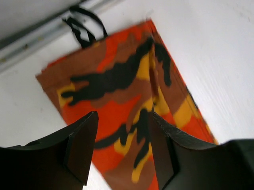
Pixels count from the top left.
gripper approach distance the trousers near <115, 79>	92 millimeters
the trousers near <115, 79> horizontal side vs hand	left
